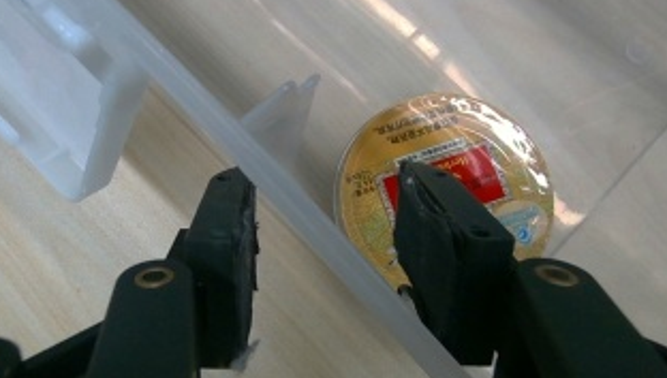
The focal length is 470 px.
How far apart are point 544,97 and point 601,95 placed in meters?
0.024

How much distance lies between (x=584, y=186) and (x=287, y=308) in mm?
123

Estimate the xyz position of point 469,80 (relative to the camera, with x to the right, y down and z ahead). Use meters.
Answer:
(0.053, -0.043, 0.189)

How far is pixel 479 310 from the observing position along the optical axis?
0.263 feet

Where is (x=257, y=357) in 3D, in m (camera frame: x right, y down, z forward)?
(-0.027, 0.060, 0.166)

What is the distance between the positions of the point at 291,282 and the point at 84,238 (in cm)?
7.8

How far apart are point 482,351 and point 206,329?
0.047 m

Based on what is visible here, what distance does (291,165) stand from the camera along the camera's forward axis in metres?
0.174

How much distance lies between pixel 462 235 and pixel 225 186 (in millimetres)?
45

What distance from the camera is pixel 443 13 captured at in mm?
191

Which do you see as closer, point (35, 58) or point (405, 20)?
point (35, 58)

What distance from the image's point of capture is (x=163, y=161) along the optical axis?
170 mm

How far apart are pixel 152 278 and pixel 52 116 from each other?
2.67 inches

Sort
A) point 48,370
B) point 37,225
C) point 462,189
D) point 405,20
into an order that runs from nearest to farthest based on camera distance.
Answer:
point 48,370 → point 462,189 → point 37,225 → point 405,20

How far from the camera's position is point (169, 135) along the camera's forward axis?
172mm

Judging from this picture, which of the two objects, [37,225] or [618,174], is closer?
[37,225]

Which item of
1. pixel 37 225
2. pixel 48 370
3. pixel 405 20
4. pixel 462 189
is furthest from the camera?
pixel 405 20

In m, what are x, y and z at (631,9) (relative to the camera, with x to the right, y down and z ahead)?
(0.122, -0.074, 0.201)

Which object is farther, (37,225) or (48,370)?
(37,225)

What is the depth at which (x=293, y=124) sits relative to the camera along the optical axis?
6.96 inches

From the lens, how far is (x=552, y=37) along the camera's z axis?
0.640 feet

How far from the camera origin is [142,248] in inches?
6.52

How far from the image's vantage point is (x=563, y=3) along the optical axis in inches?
7.78
